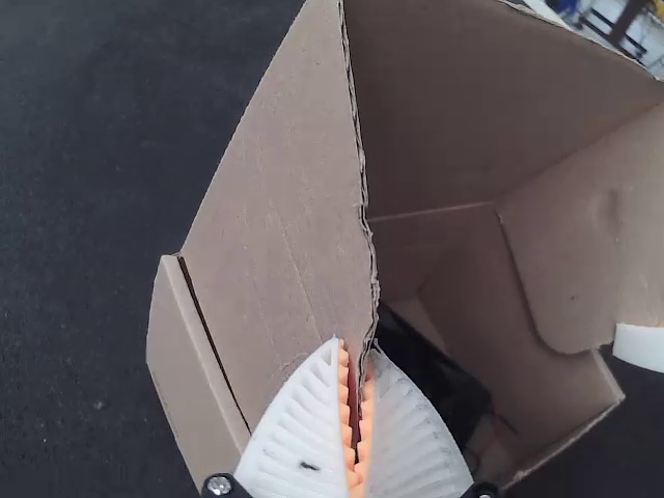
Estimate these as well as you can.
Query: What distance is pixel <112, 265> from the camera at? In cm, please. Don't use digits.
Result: twenty-nine centimetres
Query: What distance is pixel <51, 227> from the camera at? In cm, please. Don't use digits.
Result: twenty-eight centimetres
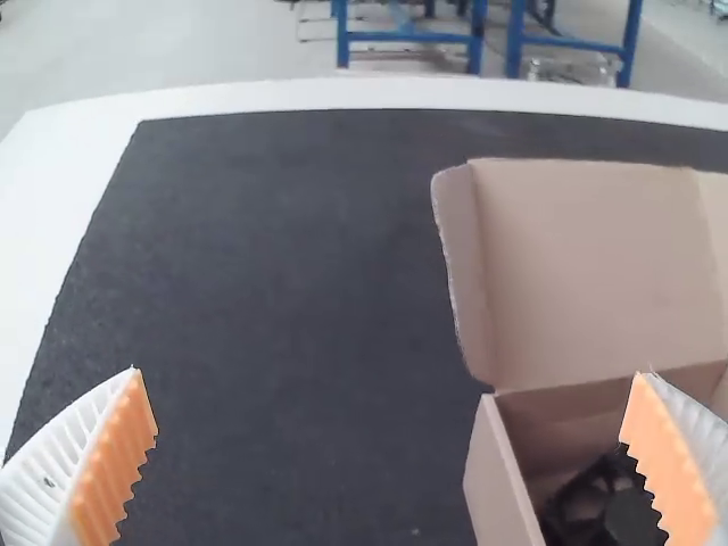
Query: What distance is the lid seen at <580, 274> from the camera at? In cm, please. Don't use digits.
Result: thirty-four centimetres
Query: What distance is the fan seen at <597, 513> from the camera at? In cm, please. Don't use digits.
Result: thirty-five centimetres
